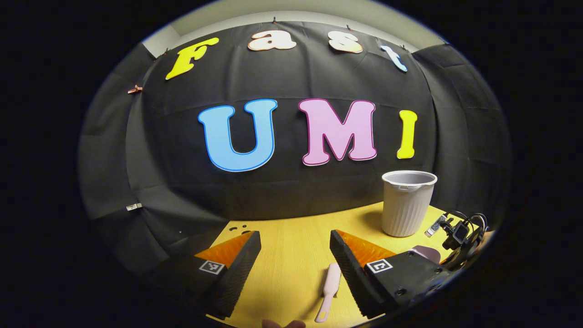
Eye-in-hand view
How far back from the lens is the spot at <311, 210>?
Approximately 683 mm.
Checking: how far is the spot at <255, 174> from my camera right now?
Its depth is about 601 mm.
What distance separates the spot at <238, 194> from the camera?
Roughly 620 mm.
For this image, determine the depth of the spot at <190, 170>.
I'd say 551 mm.
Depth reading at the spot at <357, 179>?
Somewhere near 653 mm.
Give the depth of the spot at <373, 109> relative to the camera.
Somewhere near 559 mm.
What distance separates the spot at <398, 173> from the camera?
The spot at <398, 173> sits about 533 mm away.
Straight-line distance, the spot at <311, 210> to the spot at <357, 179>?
That's roughly 285 mm.
